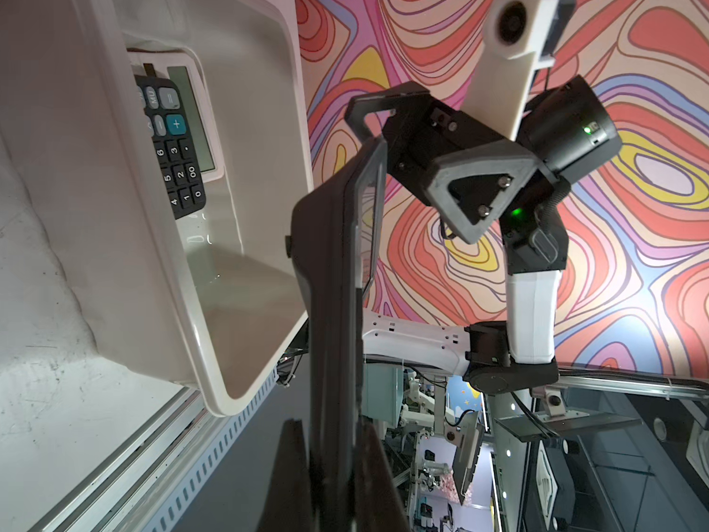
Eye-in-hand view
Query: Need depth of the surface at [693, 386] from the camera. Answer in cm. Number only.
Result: 69.9
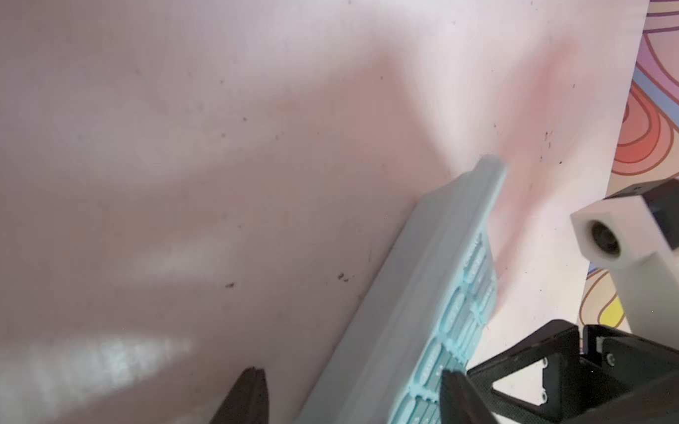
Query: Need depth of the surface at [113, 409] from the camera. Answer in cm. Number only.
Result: 8.3
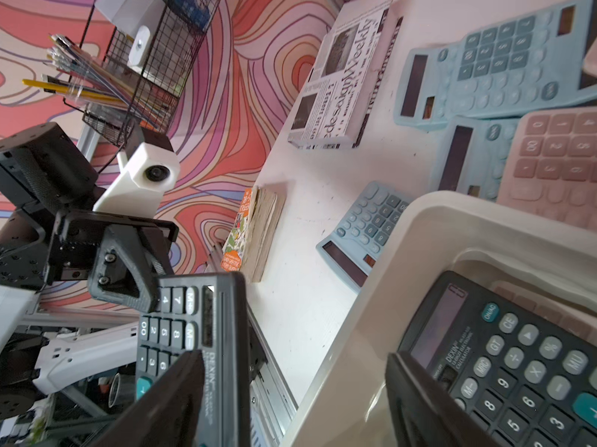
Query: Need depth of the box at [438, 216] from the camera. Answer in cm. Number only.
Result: 20.1
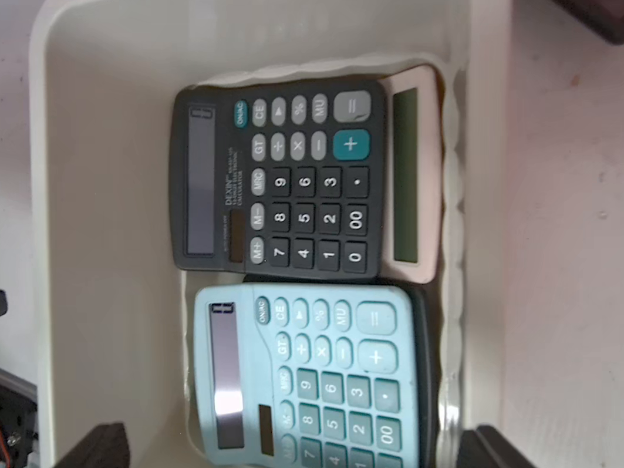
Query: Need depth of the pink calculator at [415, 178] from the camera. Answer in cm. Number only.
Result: 24.1
